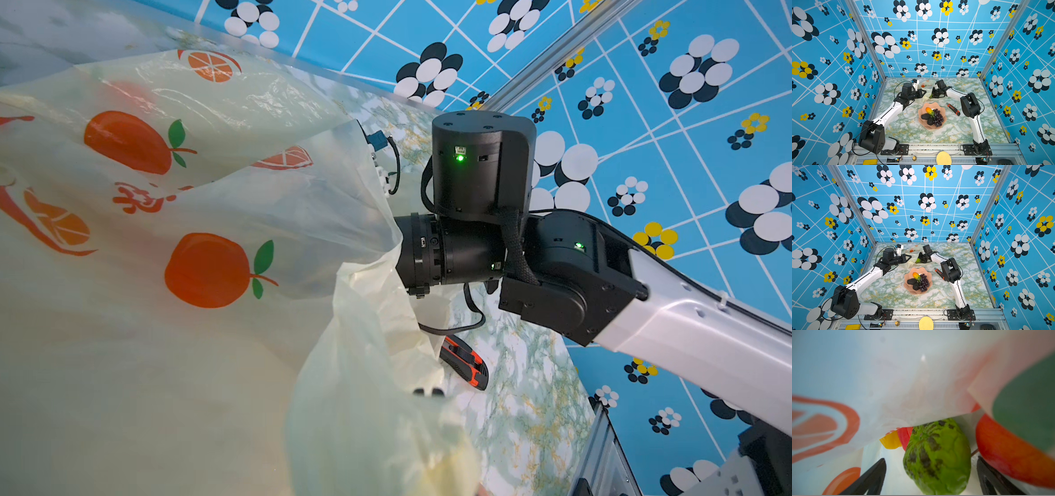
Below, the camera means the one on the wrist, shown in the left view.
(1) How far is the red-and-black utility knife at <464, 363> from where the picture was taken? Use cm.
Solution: 41.5 centimeters, roughly.
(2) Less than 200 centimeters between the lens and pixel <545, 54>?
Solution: Yes.
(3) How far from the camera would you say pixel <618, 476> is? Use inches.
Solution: Pixel <618, 476> sits about 23.5 inches away.
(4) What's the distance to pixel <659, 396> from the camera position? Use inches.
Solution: It's about 23.3 inches away.
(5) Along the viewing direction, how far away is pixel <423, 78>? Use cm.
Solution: About 59.0 centimeters from the camera.
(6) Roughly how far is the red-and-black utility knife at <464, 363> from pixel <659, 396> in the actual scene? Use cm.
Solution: Best guess: 51.4 centimeters.
